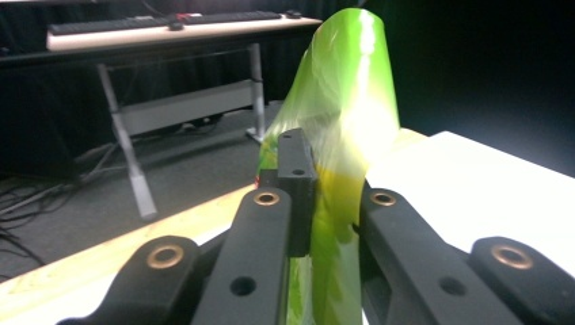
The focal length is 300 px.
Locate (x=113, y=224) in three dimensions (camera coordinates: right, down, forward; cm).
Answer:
(-76.4, 26.9, 128.2)

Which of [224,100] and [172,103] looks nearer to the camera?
[172,103]

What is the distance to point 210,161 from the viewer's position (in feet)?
5.606

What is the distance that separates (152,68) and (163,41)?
0.923 meters

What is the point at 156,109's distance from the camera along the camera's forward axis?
4.923ft

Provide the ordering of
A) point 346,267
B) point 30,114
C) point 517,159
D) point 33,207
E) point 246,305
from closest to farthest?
point 246,305
point 346,267
point 517,159
point 30,114
point 33,207

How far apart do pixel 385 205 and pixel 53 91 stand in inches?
76.55

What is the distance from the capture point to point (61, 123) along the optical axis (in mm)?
1598

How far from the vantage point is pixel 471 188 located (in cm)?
37.8

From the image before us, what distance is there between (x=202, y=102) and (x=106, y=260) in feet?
4.733

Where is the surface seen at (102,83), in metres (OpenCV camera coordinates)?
(-0.800, -0.344, 1.262)

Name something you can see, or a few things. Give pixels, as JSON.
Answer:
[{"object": "packet", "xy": [343, 127]}]

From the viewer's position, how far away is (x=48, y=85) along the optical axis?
1491 mm

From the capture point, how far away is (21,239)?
47.49 inches

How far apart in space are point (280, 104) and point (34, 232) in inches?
69.58

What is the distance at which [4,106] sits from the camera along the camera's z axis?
1.189 metres

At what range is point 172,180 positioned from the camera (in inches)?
61.01

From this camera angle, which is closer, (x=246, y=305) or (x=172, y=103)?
(x=246, y=305)
